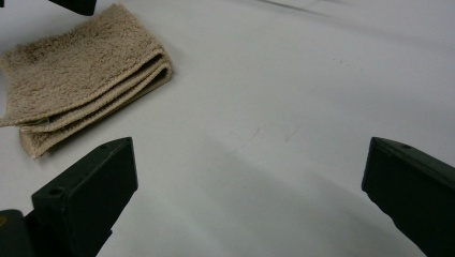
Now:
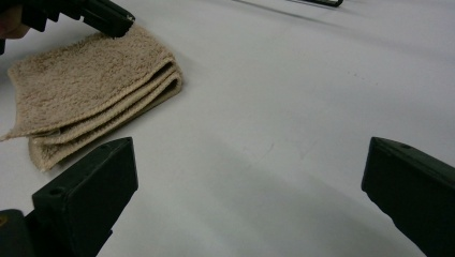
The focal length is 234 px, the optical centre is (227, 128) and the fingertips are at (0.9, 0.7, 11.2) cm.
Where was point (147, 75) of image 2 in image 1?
[136, 65]
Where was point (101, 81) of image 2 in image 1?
[90, 72]
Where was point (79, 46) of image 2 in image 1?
[70, 36]
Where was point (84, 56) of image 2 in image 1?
[75, 47]
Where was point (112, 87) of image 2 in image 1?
[100, 77]
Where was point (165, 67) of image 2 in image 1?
[154, 59]
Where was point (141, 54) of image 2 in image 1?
[131, 44]
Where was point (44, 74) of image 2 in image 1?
[35, 64]
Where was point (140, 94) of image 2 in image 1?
[129, 84]
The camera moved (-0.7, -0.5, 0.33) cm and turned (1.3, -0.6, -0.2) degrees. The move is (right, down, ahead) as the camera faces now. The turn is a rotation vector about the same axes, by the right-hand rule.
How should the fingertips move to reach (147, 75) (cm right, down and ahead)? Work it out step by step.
Same point in image 1: (136, 65)
Lens distortion: small
Corrected for the turn = (136, 65) rotated by (-1.3, 0.6, 0.2) degrees = (140, 71)
Shift in x = 140 - 147 = -7 px, too small to triangulate
Depth by eye ~ 17.9 cm
Right of the camera = (x - centre x) * depth / focal length = (147 - 227) * 17.9 / 234 = -6.1 cm
Down from the camera = (y - centre y) * depth / focal length = (75 - 128) * 17.9 / 234 = -4.1 cm
From the fingertips = (right, down, depth) - fingertips = (-6.1, -4.1, 17.9) - (0.9, 0.7, 11.2) = (-7.0, -4.8, 6.7) cm
Would the fingertips close on that exact spot? no
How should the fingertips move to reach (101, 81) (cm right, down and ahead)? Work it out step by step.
Same point in image 1: (90, 72)
Lens distortion: small
Corrected for the turn = (90, 72) rotated by (-1.3, 0.6, 0.2) degrees = (94, 77)
Shift in x = 94 - 101 = -7 px, too small to triangulate
Depth by eye ~ 18.7 cm
Right of the camera = (x - centre x) * depth / focal length = (101 - 227) * 18.7 / 234 = -10.1 cm
Down from the camera = (y - centre y) * depth / focal length = (81 - 128) * 18.7 / 234 = -3.8 cm
From the fingertips = (right, down, depth) - fingertips = (-10.1, -3.8, 18.7) - (0.9, 0.7, 11.2) = (-11.0, -4.5, 7.5) cm
Would the fingertips close on that exact spot? no
